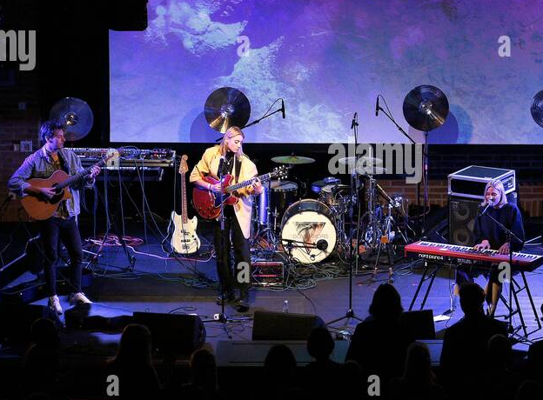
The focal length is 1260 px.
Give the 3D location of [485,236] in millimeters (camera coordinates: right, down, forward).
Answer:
(1896, 322, 11053)

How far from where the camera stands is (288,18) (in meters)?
14.5

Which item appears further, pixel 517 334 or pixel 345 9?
pixel 345 9

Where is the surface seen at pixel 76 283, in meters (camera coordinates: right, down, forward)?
(-1.81, 0.77, 11.84)

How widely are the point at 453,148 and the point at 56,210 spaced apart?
5.38m

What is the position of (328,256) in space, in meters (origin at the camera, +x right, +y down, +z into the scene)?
(0.58, 0.58, 12.86)

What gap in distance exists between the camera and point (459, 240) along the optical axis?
42.6ft

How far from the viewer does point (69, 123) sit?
42.4ft

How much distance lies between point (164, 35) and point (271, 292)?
3.87 meters

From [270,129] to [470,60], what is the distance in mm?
2475

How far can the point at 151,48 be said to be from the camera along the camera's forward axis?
1473cm

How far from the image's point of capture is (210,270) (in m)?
13.1

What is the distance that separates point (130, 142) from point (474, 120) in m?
4.06

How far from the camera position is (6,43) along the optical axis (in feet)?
47.7

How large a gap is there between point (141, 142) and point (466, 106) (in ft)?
12.7

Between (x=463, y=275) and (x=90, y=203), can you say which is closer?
(x=463, y=275)

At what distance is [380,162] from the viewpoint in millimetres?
14197

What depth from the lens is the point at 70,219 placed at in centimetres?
1153

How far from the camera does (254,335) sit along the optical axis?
9.74 meters

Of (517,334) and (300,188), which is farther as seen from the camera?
(300,188)

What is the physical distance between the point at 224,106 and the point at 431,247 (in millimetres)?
3569
